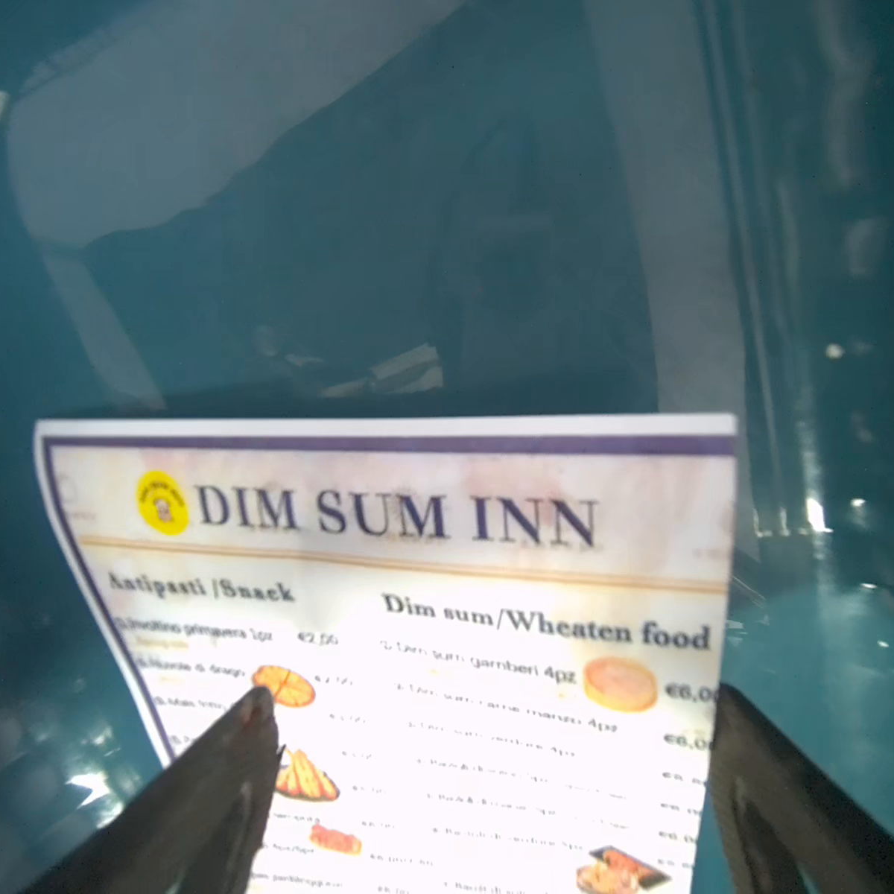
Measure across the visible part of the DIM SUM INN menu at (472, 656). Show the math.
Physical size: about 14.1 cm
Endpoints: (117, 660), (721, 654)
Size in pixels = sqrt((721 - 117)^2 + (660 - 654)^2) = 604 px
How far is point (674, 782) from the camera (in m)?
0.11
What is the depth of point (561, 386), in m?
0.09
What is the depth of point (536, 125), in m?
0.08
